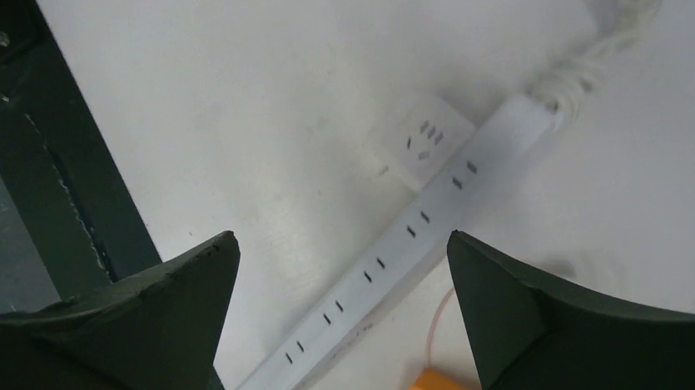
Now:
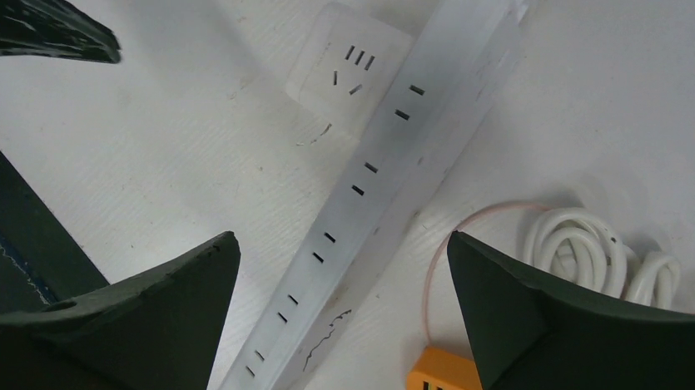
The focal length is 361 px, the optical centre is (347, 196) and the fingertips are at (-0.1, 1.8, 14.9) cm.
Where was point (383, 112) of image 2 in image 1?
[442, 178]
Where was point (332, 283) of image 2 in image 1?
[375, 298]
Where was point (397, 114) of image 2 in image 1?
[453, 182]
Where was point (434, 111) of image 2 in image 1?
[482, 187]
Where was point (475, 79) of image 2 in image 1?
[516, 171]
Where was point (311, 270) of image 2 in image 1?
[360, 286]
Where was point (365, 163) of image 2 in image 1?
[421, 212]
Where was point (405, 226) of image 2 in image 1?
[430, 265]
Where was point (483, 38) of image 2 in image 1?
[526, 143]
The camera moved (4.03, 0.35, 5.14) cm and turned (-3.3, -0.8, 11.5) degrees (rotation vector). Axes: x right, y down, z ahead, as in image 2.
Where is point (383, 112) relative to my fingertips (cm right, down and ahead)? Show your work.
Same point in image 1: (442, 178)
Lens distortion: small
Corrected for the turn = (442, 178) rotated by (3.3, 0.8, -11.5) degrees = (440, 138)
Disparity in x = 440 - 383 = 57 px
Pixels from centre = 440 - 347 = 93 px
Depth = (focal length * move right - pixels from centre * move ahead) / disparity = (361 * 4.03 - 93 * 5.14) / 57 = (1454.83 - 478.02) / 57 = 976.81 / 57 = 17.1 cm
Right of the camera = (x - centre x) * depth / focal length = (383 - 347) * 17.1 / 361 = 1.7 cm
Down from the camera = (y - centre y) * depth / focal length = (112 - 196) * 17.1 / 361 = -4.0 cm
Offset = (right, down, depth) - fingertips = (1.7, -4.0, 17.1) - (-0.1, 1.8, 14.9) = (1.8, -5.8, 2.2) cm
Between the fingers? no
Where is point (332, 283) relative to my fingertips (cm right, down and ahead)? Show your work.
Same point in image 1: (375, 298)
Lens distortion: small
Corrected for the turn = (375, 298) rotated by (3.3, 0.8, -11.5) degrees = (397, 268)
Disparity in x = 397 - 332 = 65 px
Pixels from centre = 397 - 347 = 50 px
Depth = (focal length * move right - pixels from centre * move ahead) / disparity = (361 * 4.03 - 50 * 5.14) / 65 = (1454.83 - 257) / 65 = 1197.83 / 65 = 18.4 cm
Right of the camera = (x - centre x) * depth / focal length = (332 - 347) * 18.4 / 361 = -0.8 cm
Down from the camera = (y - centre y) * depth / focal length = (283 - 196) * 18.4 / 361 = 4.4 cm
Offset = (right, down, depth) - fingertips = (-0.8, 4.4, 18.4) - (-0.1, 1.8, 14.9) = (-0.7, 2.6, 3.5) cm
Between the fingers? no
